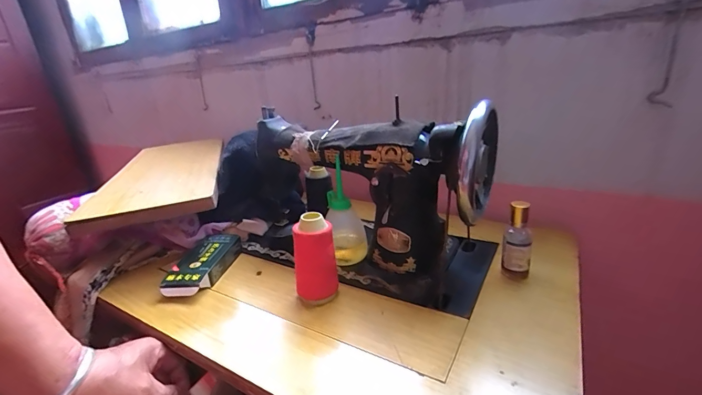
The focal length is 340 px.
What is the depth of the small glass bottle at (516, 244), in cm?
41.0
